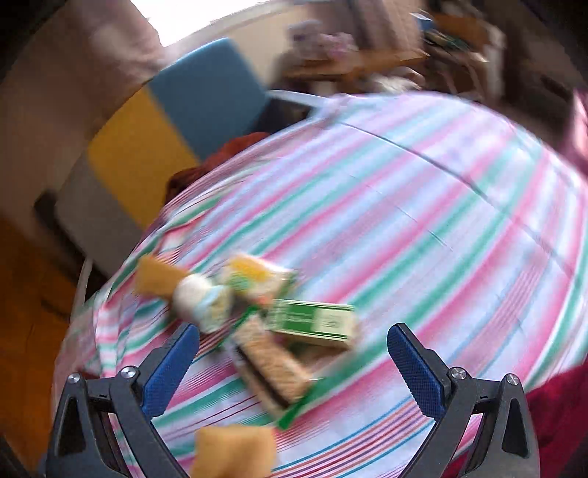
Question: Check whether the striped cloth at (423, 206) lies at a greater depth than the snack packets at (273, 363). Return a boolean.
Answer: true

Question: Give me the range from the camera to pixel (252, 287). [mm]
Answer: That's 227 mm.

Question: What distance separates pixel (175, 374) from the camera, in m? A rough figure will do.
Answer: It's about 0.08 m away.

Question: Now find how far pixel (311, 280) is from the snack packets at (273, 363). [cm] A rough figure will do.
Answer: About 9 cm.

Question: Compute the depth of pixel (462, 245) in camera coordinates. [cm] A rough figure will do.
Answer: Roughly 17 cm.

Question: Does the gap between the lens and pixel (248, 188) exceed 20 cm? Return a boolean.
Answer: true

